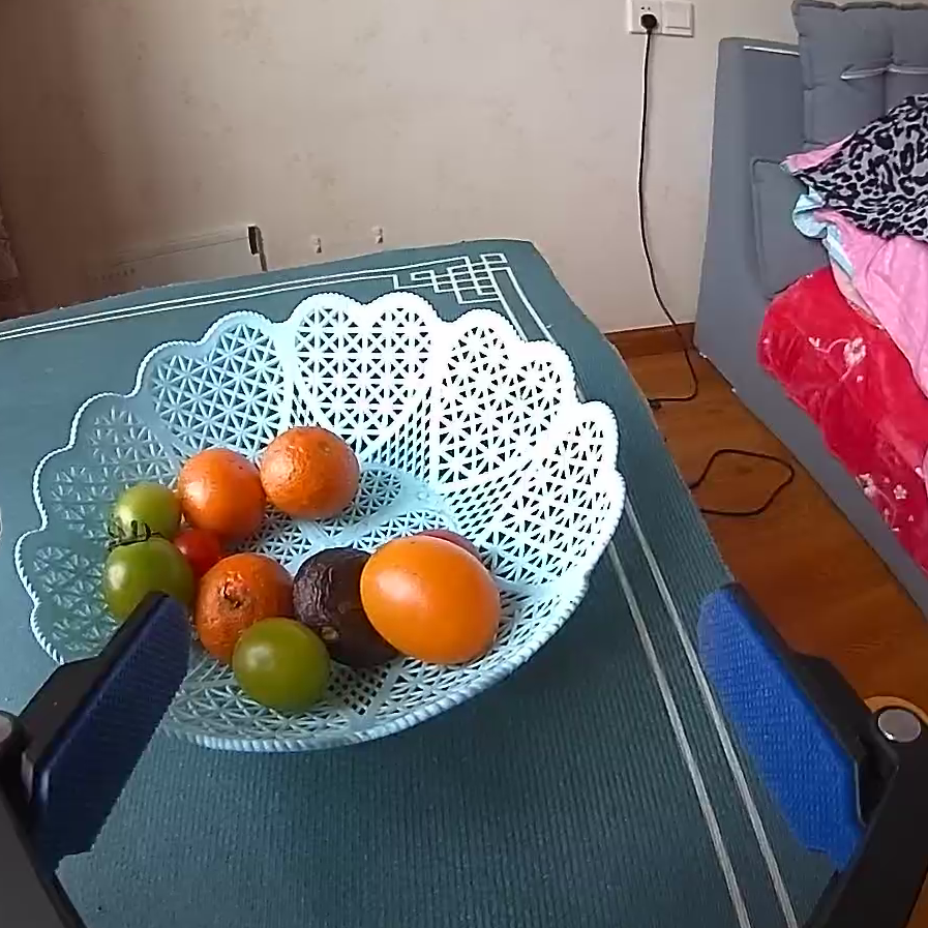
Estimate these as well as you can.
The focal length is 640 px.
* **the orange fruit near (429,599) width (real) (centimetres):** 4.3
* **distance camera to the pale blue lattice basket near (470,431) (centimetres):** 28.1
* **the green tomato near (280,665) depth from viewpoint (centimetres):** 17.0
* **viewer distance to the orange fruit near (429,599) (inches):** 7.0
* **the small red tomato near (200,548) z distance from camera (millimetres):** 222
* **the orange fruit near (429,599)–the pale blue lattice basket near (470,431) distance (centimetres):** 11.4
